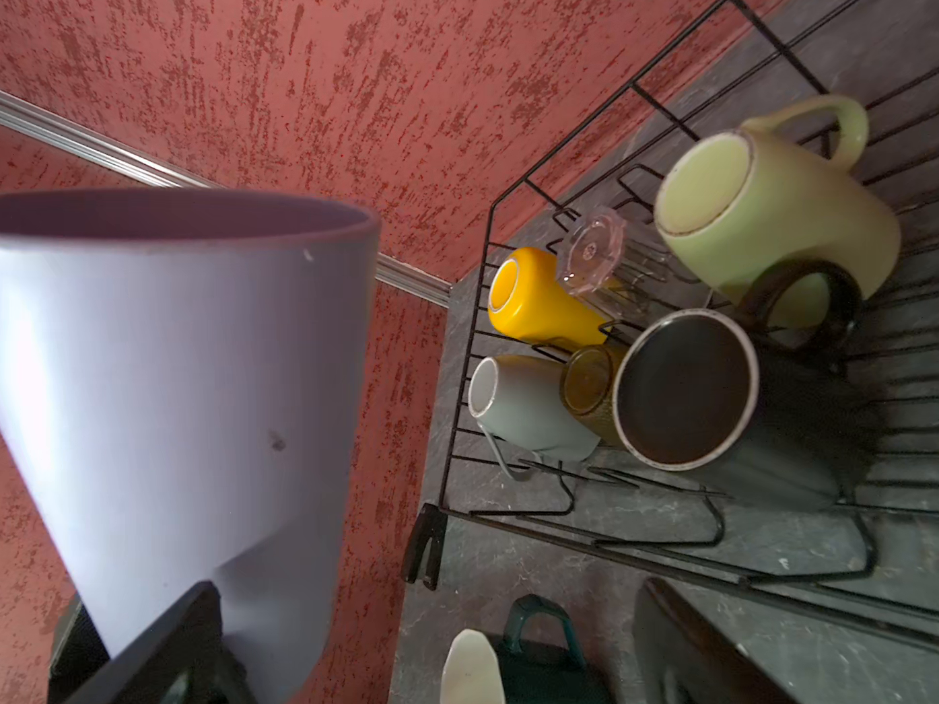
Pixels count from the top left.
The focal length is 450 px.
Question: In a mirror-image copy of this photo, is the yellow mug at 538,299 to the left or right of the lilac tumbler at 161,386?
Answer: Left.

Question: Would telling the robot to swing its gripper rightward in the camera frame send it away from it or toward it, with respect to the teal mug at 546,688?
Answer: Toward it.

Question: Cutting the photo along a vertical line between the yellow mug at 538,299 and the lilac tumbler at 161,386, which half, left or right, would the lilac tumbler at 161,386 end up in?
Answer: Left.

Question: Which answer, right or left, is the true side of the gripper where the teal mug at 546,688 sits in the camera view?
Answer: Right.

Question: With +z pointing forward from the camera, does the lilac tumbler at 161,386 have the greater z coordinate compared with the yellow mug at 538,299?
Answer: No.

